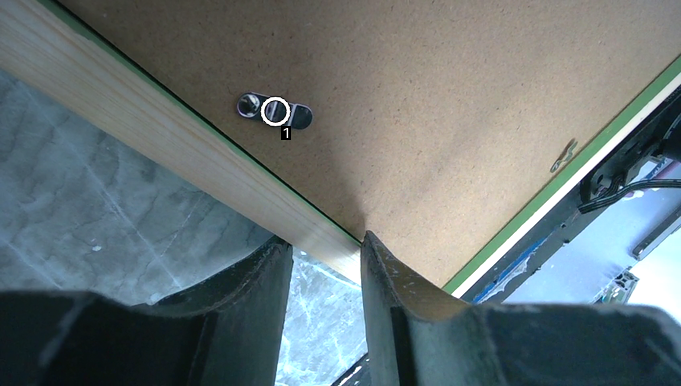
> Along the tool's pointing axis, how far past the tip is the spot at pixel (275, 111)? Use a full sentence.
Looking down the gripper's axis, the fingertips are behind the spot at pixel (275, 111) by 0.3 inches.
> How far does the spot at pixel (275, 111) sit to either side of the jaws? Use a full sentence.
The side-to-side move that centers the gripper on the spot at pixel (275, 111) is 0.5 inches to the left.
